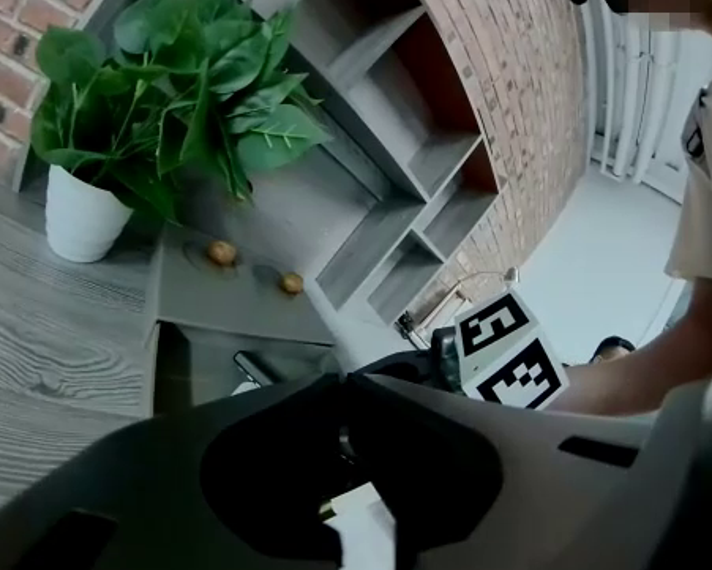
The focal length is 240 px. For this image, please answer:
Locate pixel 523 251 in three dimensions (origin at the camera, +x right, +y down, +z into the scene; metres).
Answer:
(1.213, -0.221, 1.534)

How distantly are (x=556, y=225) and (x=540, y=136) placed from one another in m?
1.143

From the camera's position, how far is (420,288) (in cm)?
73.9

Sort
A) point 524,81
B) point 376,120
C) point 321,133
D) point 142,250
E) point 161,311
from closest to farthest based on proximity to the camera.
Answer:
point 321,133 → point 161,311 → point 142,250 → point 376,120 → point 524,81

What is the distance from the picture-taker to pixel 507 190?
0.931 m

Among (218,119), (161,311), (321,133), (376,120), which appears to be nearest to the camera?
(218,119)

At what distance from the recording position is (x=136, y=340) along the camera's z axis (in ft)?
0.562

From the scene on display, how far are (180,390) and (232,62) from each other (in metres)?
0.265

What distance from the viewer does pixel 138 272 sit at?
22.4 centimetres

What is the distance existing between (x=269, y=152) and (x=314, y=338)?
0.774 ft

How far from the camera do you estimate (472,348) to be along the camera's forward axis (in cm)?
16.4

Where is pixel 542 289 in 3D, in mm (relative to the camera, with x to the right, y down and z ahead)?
(1453, 60, 1621)

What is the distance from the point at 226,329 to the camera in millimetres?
214

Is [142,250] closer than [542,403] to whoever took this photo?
No

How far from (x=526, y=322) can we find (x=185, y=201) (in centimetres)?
51.4

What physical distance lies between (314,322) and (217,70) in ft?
1.041

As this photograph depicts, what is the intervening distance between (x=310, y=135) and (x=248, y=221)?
37.8 cm

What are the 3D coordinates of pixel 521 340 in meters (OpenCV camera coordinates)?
(0.104, 0.036, 0.134)

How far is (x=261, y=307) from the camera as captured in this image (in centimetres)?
28.8

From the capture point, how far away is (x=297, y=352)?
1.032ft

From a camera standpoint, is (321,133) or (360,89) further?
(360,89)

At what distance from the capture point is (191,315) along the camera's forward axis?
0.194 meters

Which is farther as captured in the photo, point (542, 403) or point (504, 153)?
point (504, 153)
